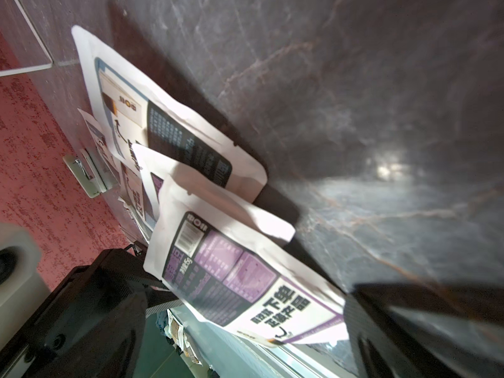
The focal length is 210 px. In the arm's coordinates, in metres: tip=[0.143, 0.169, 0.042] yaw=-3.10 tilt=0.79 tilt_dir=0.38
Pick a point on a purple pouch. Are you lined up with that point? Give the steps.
Purple pouch: pixel (231, 281)
Where the gripper would land if lowered vertically: (263, 281)
Gap right in the picture ≈ -0.014 m
Gap up in the picture ≈ -0.008 m
Picture right, in the arm's axes = (cos(yaw), sin(yaw)) = (cos(-3.10), sin(-3.10)) = (-0.999, -0.042)
Picture up, in the arm's axes = (-sin(yaw), cos(yaw)) = (0.042, -0.999)
Move = gap right · picture right + gap up · picture up = -0.014 · (-0.999, -0.042) + (-0.008) · (0.042, -0.999) = (0.014, 0.009) m
Target = tip + move = (0.143, 0.169) + (0.014, 0.009) = (0.157, 0.178) m
Distance to move = √(0.014² + 0.009²) = 0.017 m
Lined up (within 0.02 m)? 0.017 < 0.02, so yes
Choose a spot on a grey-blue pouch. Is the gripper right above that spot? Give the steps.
Grey-blue pouch: pixel (172, 131)
Where the gripper would land if lowered vertically: (263, 281)
Gap right in the picture ≈ -0.071 m
Gap up in the picture ≈ 0.047 m
Picture right, in the arm's axes = (cos(yaw), sin(yaw)) = (cos(-3.10), sin(-3.10)) = (-0.999, -0.042)
Picture up, in the arm's axes = (-sin(yaw), cos(yaw)) = (0.042, -0.999)
Move = gap right · picture right + gap up · picture up = -0.071 · (-0.999, -0.042) + 0.047 · (0.042, -0.999) = (0.073, -0.044) m
Target = tip + move = (0.143, 0.169) + (0.073, -0.044) = (0.216, 0.125) m
Distance to move = √(0.073² + (-0.044)²) = 0.085 m
Lined up (within 0.02 m)? 0.085 ≥ 0.02, so no
